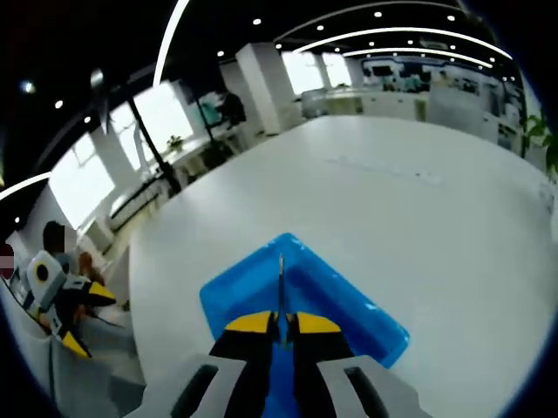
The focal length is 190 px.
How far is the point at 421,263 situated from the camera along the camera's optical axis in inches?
6.91

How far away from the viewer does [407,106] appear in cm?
153.4

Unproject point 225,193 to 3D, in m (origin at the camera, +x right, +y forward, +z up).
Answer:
(-0.152, 0.481, 0.079)

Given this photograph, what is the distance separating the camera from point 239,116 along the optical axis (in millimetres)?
2033

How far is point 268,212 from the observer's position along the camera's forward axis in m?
0.35

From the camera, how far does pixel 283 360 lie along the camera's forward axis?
5.67 inches

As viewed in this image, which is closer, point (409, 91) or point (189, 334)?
point (189, 334)

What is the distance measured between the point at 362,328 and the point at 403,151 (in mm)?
465

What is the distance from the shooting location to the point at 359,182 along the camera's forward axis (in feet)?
1.11

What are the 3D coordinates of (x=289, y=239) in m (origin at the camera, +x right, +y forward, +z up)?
(0.008, 0.204, -0.018)

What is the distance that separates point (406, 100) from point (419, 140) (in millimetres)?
1964

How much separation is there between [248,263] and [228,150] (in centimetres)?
222.6

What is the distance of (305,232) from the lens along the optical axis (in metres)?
0.28

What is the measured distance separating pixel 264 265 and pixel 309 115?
2656 mm

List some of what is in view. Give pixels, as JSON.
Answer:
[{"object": "tweezers", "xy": [281, 274]}]

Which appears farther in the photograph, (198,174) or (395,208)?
(198,174)

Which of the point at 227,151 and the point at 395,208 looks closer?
the point at 395,208

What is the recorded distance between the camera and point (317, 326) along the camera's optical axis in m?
0.08
